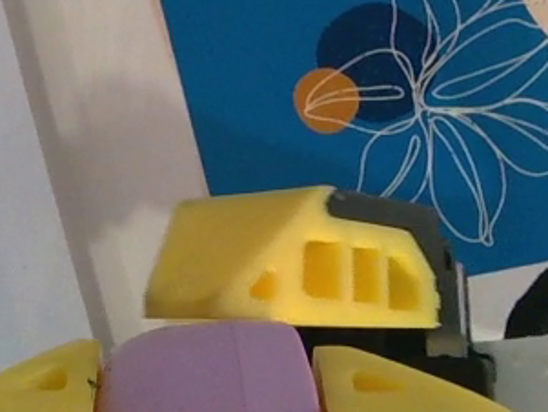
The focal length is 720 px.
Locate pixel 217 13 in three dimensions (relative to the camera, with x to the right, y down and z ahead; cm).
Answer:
(-5.4, -18.5, 67.5)

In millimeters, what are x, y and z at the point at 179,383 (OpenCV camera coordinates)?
(-10, 18, 75)

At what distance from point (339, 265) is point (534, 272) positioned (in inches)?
23.13

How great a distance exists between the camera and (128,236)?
2.391 feet

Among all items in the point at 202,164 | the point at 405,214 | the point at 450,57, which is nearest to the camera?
the point at 405,214

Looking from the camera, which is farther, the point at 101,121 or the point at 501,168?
the point at 101,121

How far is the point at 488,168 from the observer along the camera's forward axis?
0.668 metres

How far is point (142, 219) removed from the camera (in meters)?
0.723

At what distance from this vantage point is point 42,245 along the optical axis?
61.9 centimetres

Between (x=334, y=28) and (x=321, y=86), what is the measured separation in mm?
56

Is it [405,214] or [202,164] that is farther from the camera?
[202,164]

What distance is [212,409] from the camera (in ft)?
0.238

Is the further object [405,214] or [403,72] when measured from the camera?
[403,72]

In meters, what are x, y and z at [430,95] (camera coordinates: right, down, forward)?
(0.142, -0.102, 0.663)

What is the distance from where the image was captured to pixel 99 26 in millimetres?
694

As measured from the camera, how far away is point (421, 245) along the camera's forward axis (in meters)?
0.158

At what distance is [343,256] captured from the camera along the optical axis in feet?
0.454

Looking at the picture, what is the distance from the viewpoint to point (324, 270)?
0.137 meters

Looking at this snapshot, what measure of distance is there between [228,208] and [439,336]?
0.235 feet

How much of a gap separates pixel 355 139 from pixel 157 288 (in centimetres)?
57.0

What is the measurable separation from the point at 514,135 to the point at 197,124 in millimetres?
293

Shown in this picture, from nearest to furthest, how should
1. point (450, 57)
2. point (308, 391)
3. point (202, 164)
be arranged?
point (308, 391)
point (450, 57)
point (202, 164)

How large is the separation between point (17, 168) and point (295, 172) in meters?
0.258
